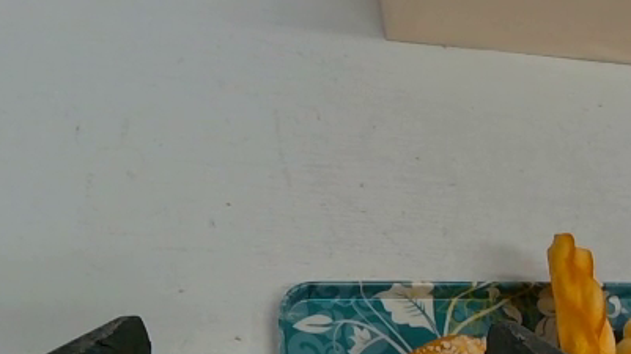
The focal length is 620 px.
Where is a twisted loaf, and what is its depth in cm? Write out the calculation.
Location: (576, 296)
Endpoints: (556, 315), (606, 303)
Apparent span = sqrt((606 - 556)**2 + (315 - 303)**2) = 51 px
Physical span ~ 3.1 cm
Depth = focal length * physical span / apparent span = 620 * 3.1 / 51 = 37.7 cm
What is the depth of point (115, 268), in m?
0.388
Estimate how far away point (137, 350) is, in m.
0.143
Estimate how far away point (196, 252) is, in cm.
40.4
